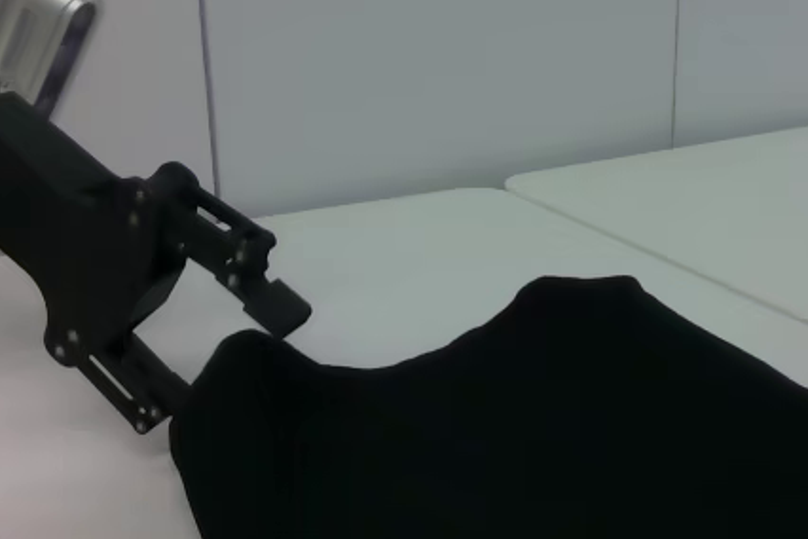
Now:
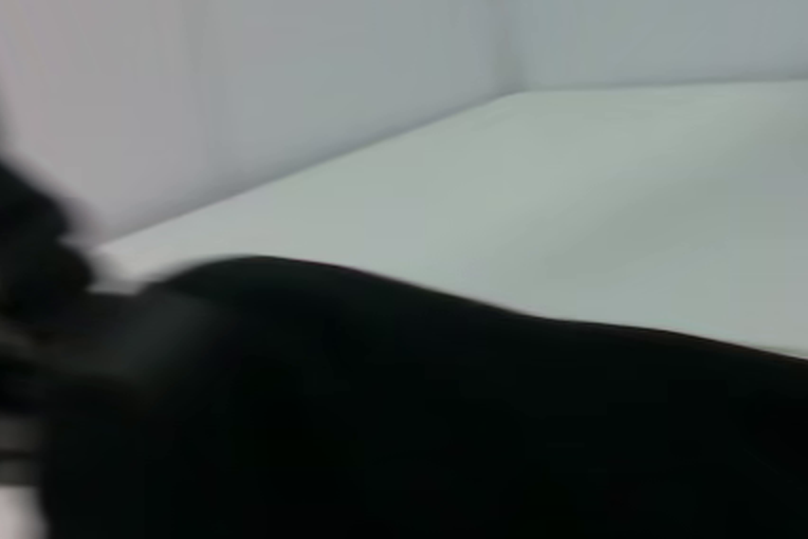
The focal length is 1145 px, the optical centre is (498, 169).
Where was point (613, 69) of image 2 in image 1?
out of view
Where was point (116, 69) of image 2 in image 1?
out of view
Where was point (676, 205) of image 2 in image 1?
out of view
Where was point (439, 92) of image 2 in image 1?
out of view
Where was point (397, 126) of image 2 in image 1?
out of view
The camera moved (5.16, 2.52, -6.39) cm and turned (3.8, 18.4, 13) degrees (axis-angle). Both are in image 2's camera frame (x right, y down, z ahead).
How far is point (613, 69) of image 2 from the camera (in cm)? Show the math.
Match in image 1: out of view, so can't triangulate
Estimated depth ≈ 124.8 cm
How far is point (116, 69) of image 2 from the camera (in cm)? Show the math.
Match in image 1: out of view, so can't triangulate
Estimated depth ≈ 90.7 cm
